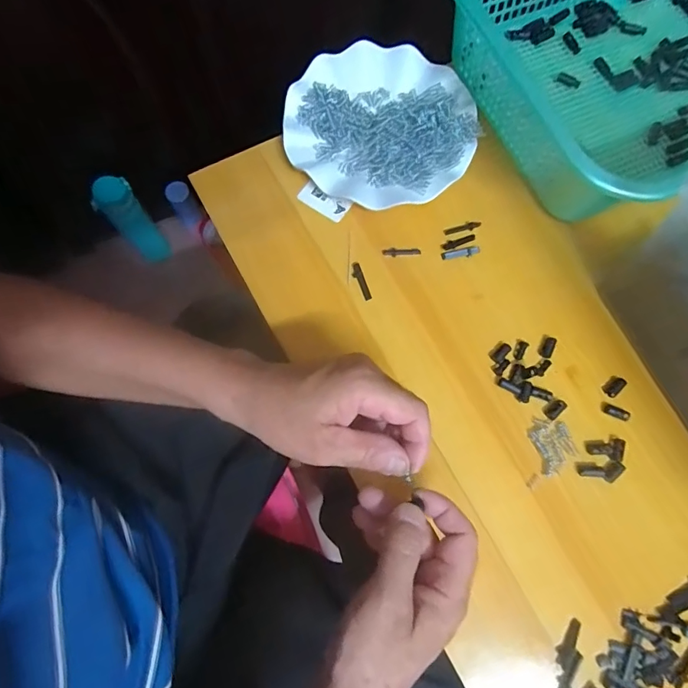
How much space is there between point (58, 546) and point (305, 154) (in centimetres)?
37.0

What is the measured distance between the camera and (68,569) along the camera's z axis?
0.965 feet

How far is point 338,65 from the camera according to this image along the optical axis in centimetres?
44.9

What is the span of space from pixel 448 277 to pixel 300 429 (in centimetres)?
21.9

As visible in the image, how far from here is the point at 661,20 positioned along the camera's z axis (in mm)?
497

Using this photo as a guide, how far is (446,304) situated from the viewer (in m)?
0.41

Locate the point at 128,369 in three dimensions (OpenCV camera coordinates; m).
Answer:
(-0.146, 0.017, 0.299)

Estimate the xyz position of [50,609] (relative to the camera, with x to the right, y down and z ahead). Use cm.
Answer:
(-18.5, 16.7, 27.8)

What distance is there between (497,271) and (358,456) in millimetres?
238

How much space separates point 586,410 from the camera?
0.38 m

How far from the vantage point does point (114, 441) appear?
16.07 inches

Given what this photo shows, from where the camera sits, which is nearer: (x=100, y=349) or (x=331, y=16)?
(x=100, y=349)

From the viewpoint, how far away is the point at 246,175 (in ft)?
1.40

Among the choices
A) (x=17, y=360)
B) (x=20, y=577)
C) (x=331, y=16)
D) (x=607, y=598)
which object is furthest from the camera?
(x=331, y=16)

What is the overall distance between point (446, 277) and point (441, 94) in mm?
189

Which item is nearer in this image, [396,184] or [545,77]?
[396,184]

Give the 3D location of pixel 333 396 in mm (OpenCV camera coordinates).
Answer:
(-7, 32, 271)

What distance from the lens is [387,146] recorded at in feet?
1.41

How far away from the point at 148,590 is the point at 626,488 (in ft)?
1.29

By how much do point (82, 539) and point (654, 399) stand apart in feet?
1.53

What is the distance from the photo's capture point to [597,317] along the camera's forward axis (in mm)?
409

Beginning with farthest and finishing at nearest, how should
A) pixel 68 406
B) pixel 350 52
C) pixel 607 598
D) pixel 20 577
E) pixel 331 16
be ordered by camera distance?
pixel 331 16
pixel 350 52
pixel 68 406
pixel 607 598
pixel 20 577

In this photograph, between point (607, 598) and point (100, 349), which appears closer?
point (100, 349)
